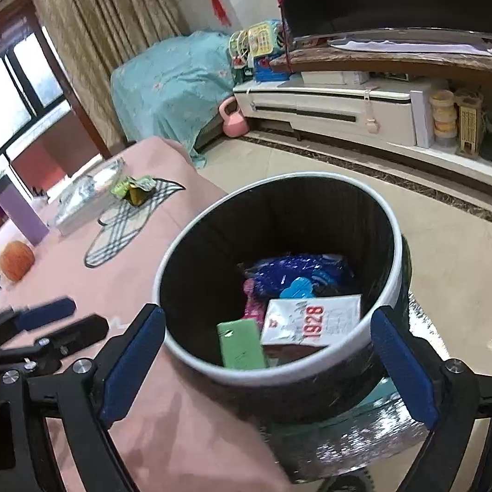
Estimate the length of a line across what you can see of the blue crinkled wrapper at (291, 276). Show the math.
True span ≈ 10.6 cm
Endpoints: (251, 278), (353, 273)
Span in the image = √((353 − 251)² + (278 − 273)²) = 102 px
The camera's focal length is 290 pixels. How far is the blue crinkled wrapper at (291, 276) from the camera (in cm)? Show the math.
Distance from the camera = focal length × true span / span in the image = 290 × 10.6 / 102 = 30.1 cm
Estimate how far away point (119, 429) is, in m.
0.166
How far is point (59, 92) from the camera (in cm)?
278.7
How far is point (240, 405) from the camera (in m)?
0.183
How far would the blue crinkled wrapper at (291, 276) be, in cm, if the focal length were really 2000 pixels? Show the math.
Distance from the camera = focal length × true span / span in the image = 2000 × 10.6 / 102 = 207.8 cm
